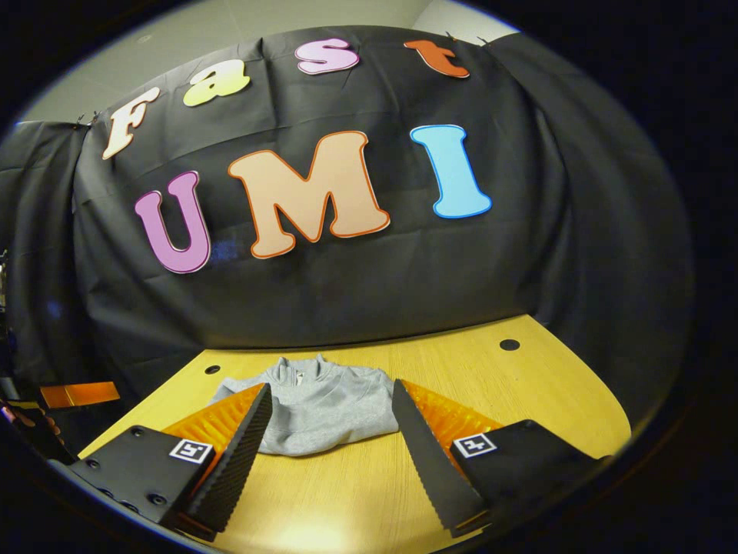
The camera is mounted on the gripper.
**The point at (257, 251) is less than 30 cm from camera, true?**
no

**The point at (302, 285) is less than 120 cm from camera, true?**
yes

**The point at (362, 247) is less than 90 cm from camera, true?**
yes

